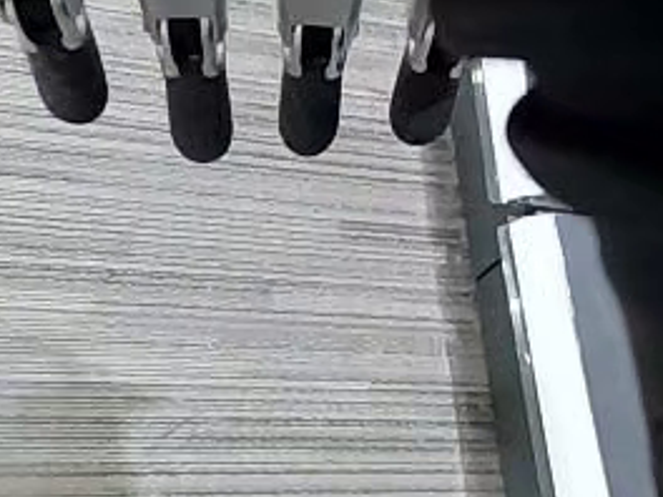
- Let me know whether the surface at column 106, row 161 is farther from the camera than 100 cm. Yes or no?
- No.
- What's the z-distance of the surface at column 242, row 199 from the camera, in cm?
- 62.5 cm.
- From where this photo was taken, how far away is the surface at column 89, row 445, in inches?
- 21.1 in.
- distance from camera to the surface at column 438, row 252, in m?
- 0.657 m.
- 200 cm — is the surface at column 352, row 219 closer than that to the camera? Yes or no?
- Yes.
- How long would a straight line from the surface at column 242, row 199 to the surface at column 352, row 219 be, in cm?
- 9.3 cm.
